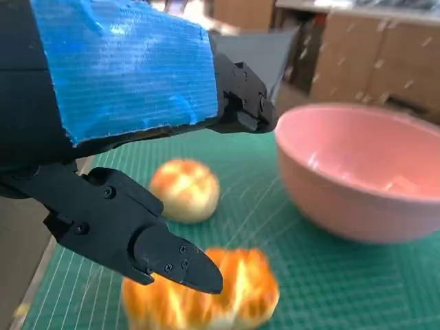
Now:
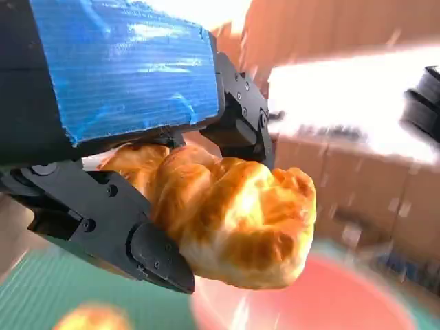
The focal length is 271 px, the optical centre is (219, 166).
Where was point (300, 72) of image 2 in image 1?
out of view
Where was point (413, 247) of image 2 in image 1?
out of view
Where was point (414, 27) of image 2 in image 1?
out of view
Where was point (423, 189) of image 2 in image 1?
out of view
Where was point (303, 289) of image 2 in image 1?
[370, 145]
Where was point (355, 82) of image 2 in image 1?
out of view
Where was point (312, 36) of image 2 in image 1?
out of view
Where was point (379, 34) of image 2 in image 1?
out of view
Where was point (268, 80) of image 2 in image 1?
out of view
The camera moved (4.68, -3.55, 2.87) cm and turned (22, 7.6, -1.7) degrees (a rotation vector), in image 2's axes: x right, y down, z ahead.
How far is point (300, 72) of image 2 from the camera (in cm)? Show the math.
Same point in image 1: out of view, so can't triangulate
Depth by eye ~ 275.8 cm
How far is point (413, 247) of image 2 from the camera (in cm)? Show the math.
Same point in image 1: out of view, so can't triangulate
Depth by eye ~ 170.9 cm
